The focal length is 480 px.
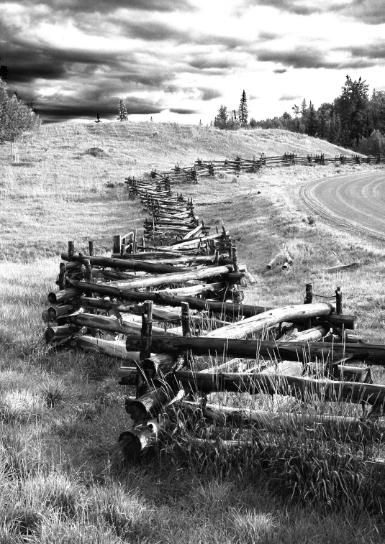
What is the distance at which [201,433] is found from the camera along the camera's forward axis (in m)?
4.07

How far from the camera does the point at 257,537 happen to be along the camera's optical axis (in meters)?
2.99

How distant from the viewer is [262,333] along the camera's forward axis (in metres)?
6.02

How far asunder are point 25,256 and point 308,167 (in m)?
33.1

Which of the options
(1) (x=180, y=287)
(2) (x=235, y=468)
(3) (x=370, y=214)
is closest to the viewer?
(2) (x=235, y=468)

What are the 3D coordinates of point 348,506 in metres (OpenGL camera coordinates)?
(1.06, -1.60, -3.25)

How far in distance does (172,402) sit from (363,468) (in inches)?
64.7

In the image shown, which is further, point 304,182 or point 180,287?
point 304,182

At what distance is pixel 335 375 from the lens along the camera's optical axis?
4.35 metres

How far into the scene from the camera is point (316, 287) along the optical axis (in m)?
12.2

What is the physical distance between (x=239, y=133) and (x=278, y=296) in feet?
198

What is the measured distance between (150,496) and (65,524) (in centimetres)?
70

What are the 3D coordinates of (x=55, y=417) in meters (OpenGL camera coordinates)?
(-1.41, -1.49, -4.92)

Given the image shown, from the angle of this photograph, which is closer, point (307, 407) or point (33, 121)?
point (307, 407)

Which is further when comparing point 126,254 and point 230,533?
point 126,254

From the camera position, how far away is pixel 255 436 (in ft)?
12.4

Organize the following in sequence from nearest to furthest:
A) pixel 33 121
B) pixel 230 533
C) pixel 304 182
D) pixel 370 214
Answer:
1. pixel 230 533
2. pixel 370 214
3. pixel 304 182
4. pixel 33 121

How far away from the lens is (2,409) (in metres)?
4.81

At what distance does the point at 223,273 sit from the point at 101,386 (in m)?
3.79

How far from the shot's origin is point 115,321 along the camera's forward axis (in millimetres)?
6820

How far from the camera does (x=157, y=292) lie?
660 centimetres

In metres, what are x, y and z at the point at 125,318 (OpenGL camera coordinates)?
(-0.99, -0.69, -7.10)

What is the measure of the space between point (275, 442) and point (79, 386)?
2.83 m
